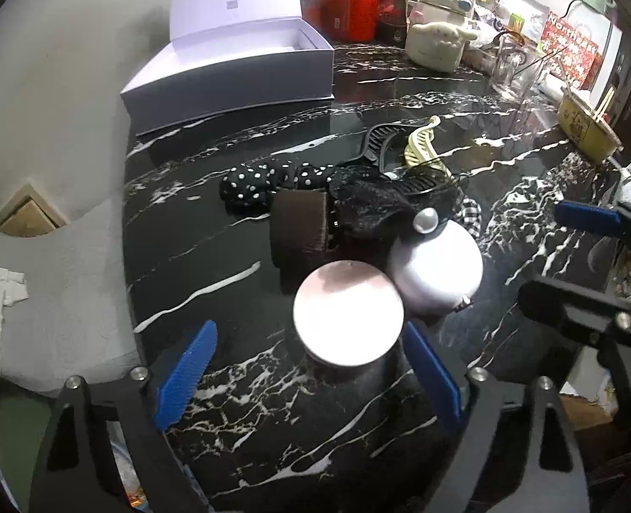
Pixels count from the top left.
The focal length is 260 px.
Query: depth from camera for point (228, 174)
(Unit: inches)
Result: Depth: 6.0 inches.
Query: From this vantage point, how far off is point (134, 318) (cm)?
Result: The depth is 12.9 centimetres.
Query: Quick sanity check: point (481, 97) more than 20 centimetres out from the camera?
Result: Yes
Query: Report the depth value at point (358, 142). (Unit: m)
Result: It's about 0.201 metres away.
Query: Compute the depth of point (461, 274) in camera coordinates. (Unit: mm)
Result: About 106 millimetres from the camera.
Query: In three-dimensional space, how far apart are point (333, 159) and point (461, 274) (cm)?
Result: They're about 12.9 centimetres apart.
